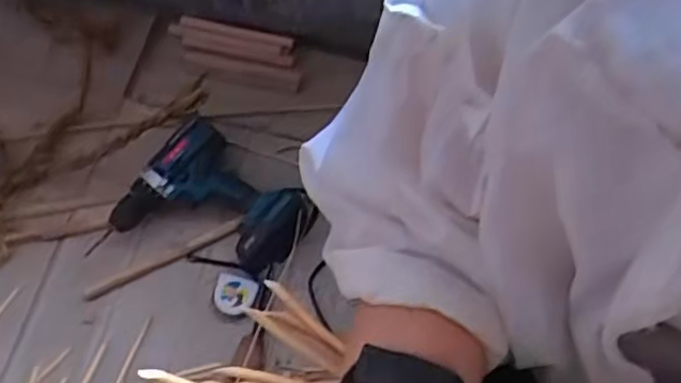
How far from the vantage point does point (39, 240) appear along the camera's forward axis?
0.902m

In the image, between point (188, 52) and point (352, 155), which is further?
point (188, 52)

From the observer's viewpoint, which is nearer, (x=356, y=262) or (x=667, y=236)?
(x=667, y=236)

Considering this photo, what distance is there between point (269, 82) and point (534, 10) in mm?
751

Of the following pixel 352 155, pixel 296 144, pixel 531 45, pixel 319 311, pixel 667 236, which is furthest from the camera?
pixel 296 144

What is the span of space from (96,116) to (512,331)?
0.752 metres

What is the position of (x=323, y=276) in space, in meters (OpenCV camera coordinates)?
(-0.021, 0.106, 0.866)

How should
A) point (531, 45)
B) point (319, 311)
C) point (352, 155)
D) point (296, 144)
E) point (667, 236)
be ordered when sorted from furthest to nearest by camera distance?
point (296, 144) > point (319, 311) > point (352, 155) > point (667, 236) > point (531, 45)

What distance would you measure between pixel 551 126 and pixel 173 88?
79.1 centimetres

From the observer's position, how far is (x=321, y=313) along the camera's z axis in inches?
33.93

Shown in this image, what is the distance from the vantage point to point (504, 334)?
36.9 centimetres

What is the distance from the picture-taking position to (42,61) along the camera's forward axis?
1.008 metres

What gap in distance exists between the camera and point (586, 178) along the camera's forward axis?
272mm

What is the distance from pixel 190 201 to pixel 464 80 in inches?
25.70

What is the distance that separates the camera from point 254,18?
3.091 feet

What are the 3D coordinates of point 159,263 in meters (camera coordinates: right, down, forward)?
(-0.234, 0.093, 0.897)

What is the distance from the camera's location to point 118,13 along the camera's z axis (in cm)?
97.6

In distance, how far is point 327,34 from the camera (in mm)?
949

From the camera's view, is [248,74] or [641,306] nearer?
[641,306]

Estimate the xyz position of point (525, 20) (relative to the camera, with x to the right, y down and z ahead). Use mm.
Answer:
(63, -58, 236)

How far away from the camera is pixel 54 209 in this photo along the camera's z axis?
0.934 metres

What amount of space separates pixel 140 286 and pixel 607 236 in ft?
2.341

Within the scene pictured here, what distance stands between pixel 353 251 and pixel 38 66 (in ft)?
2.603
